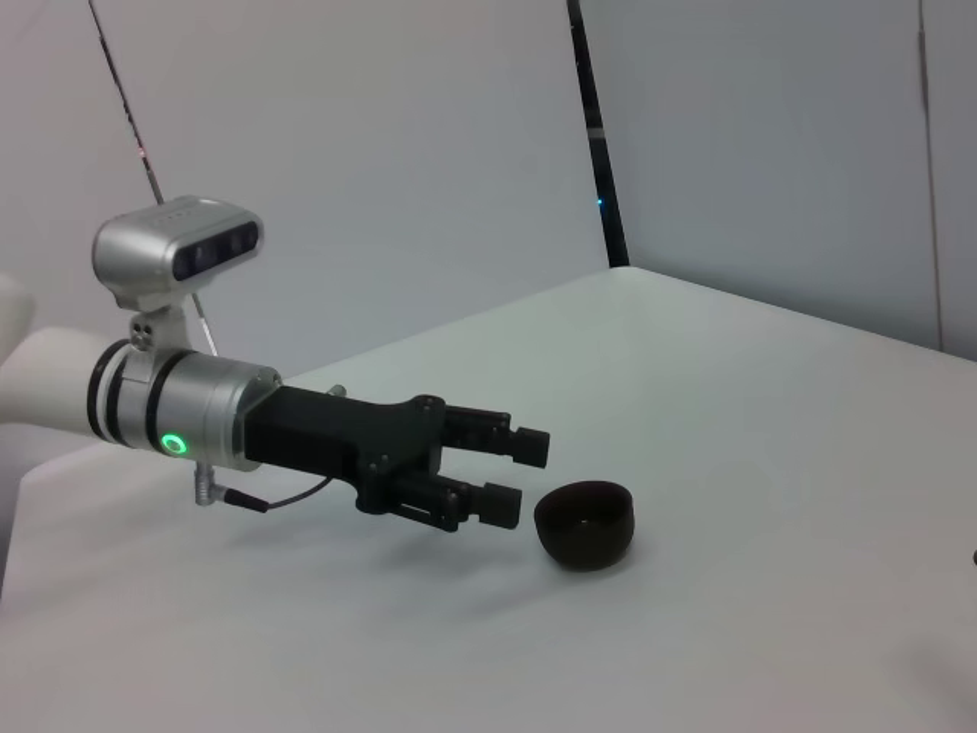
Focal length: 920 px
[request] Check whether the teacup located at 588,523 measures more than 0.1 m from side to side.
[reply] no
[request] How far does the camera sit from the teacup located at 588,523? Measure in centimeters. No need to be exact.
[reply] 50 cm
